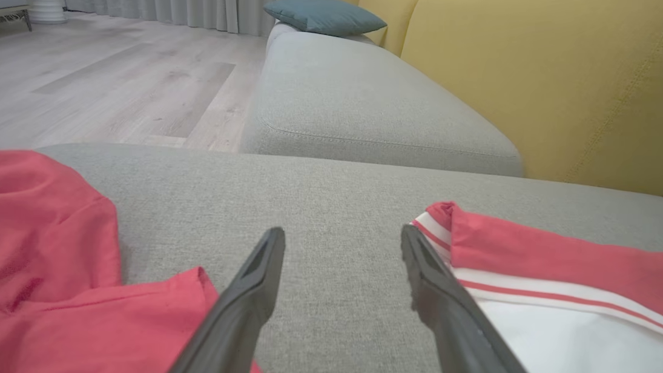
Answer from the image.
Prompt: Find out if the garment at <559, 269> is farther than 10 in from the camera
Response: no

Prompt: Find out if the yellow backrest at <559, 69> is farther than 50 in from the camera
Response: no

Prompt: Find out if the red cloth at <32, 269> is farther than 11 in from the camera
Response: no

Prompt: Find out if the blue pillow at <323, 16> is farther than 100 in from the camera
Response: no

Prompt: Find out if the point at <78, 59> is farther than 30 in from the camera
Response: yes

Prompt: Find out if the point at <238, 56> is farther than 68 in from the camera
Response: yes

